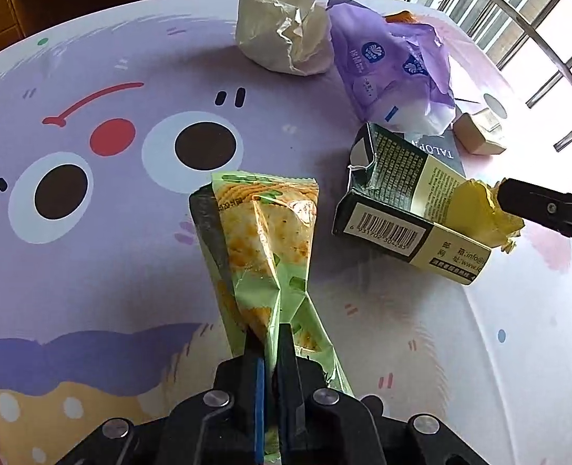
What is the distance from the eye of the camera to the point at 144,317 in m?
0.170

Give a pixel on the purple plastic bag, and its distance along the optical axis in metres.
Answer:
[394, 69], 0.224 metres

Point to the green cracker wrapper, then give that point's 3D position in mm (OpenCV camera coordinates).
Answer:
(267, 242), at (-6, 3, 110)

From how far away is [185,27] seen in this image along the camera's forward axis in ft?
0.892

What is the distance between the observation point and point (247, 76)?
0.257 metres

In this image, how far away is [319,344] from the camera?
0.384 ft

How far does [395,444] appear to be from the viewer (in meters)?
0.061

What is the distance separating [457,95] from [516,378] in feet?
1.053

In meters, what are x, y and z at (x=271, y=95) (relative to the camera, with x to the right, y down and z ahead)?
(-0.011, -0.114, 0.253)

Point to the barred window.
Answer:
(567, 0)

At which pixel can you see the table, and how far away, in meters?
(83,274), 0.170 meters

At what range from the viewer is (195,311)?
0.584 feet

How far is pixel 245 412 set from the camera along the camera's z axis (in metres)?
0.069

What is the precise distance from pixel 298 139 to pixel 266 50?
0.089m

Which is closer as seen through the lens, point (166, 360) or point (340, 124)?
point (166, 360)

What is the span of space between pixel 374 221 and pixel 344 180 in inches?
2.90

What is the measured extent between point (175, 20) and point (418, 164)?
28.2 centimetres

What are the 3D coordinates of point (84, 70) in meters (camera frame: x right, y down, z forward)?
(-0.182, -0.154, 0.228)

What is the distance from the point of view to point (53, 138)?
198 mm

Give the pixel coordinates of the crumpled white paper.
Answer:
(283, 29)

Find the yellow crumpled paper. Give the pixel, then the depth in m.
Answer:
(491, 211), 0.162 m

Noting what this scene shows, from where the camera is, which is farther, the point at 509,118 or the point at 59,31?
the point at 509,118

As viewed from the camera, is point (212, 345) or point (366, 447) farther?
point (212, 345)
